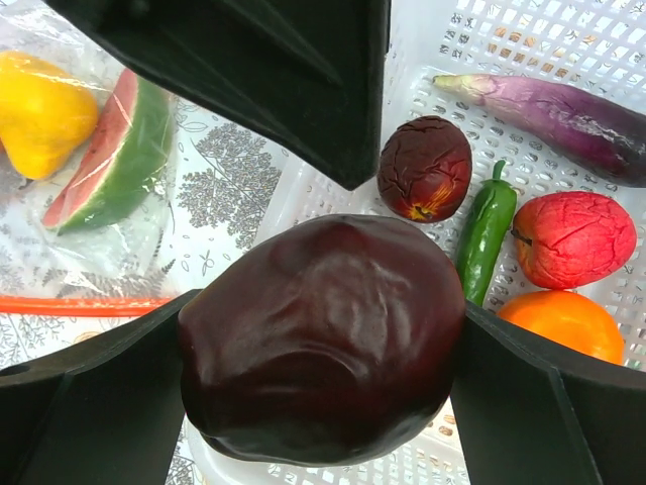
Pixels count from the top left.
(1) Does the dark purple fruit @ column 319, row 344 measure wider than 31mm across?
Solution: yes
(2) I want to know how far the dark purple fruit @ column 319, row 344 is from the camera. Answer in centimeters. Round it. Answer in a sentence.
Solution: Measured from the camera, the dark purple fruit @ column 319, row 344 is 9cm away.
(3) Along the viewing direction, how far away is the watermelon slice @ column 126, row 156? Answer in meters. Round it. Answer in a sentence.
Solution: The depth of the watermelon slice @ column 126, row 156 is 0.29m.
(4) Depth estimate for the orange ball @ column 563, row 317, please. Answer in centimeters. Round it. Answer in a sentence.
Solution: In this image, the depth of the orange ball @ column 563, row 317 is roughly 24cm.
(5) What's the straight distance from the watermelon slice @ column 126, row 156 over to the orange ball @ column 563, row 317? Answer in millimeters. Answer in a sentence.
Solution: The watermelon slice @ column 126, row 156 and the orange ball @ column 563, row 317 sit about 317mm from each other.
